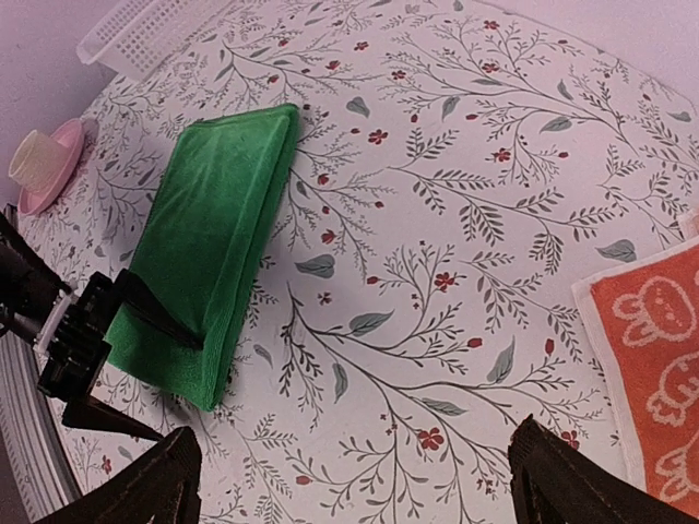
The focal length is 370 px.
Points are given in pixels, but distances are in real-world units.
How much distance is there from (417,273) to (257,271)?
0.428 ft

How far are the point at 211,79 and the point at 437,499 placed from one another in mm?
522

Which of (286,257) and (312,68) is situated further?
(312,68)

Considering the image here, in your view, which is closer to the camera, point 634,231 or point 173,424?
point 634,231

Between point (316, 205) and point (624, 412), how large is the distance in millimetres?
277

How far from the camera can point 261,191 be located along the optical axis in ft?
1.02

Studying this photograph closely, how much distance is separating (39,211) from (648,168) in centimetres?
79.3

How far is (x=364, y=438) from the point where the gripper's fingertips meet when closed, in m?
0.15

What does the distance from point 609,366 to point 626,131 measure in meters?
0.20

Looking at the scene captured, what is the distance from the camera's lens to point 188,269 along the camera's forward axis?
1.021 ft

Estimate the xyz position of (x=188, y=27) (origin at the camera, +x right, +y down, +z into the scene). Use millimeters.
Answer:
(-273, -389, 501)

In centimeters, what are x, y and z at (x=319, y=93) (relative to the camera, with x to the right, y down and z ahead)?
(-3.2, -17.1, 35.6)

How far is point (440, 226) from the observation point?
0.869ft

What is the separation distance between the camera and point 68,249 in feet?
1.36

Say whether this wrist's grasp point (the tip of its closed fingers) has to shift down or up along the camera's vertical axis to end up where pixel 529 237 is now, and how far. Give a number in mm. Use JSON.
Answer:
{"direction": "up", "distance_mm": 68}

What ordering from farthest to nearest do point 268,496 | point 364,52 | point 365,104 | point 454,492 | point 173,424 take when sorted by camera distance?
point 364,52
point 365,104
point 173,424
point 268,496
point 454,492

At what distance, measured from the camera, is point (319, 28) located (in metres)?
0.41

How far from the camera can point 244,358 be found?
0.28m

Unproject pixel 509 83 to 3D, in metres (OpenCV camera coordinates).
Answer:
(0.144, -0.160, 0.292)

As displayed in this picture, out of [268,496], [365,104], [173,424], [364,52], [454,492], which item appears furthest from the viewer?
[364,52]

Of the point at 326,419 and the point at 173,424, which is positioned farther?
the point at 173,424

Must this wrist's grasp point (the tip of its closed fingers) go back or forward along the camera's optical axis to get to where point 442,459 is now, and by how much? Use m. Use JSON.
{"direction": "forward", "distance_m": 0.114}

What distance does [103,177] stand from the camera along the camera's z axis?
0.44 meters

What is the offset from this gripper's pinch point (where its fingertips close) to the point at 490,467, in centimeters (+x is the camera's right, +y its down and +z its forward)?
(8.6, 7.8, 10.3)

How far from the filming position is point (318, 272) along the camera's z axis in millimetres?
281

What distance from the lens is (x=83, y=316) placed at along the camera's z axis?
0.16 meters

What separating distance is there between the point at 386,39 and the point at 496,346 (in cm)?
33.2
